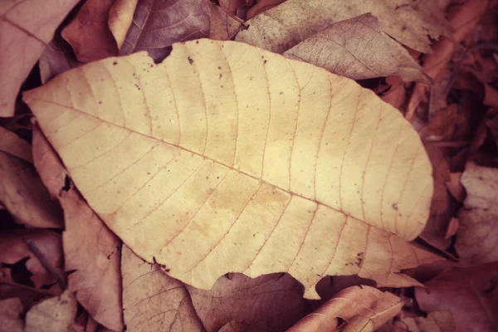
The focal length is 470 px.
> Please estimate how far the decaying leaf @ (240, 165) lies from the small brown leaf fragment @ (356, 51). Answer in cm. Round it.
Looks like 8cm.
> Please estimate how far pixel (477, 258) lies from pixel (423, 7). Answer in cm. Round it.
Looks like 13cm.
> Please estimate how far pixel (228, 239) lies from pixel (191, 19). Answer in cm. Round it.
Looks like 9cm.
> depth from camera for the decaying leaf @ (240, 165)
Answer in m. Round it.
It's 0.19m away.
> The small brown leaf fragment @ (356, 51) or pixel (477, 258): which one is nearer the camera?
The small brown leaf fragment @ (356, 51), it seems.
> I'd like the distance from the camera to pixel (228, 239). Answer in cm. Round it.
Roughly 19cm.
